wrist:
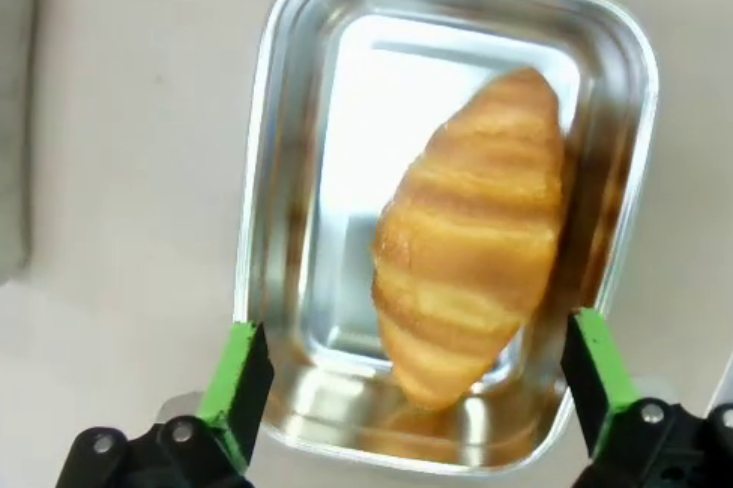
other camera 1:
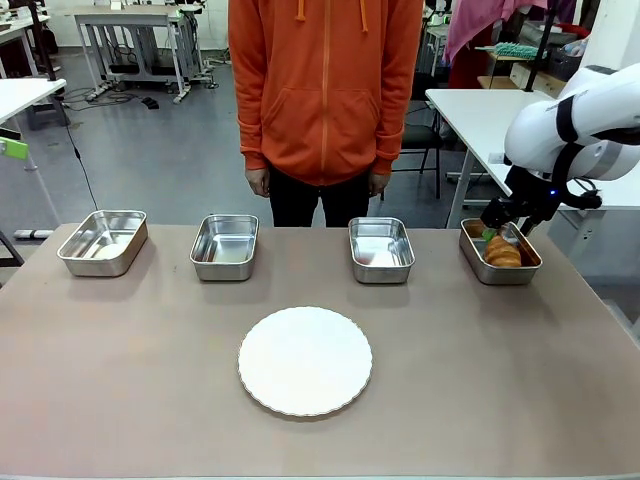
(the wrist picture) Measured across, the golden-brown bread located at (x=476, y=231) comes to 0.07m.
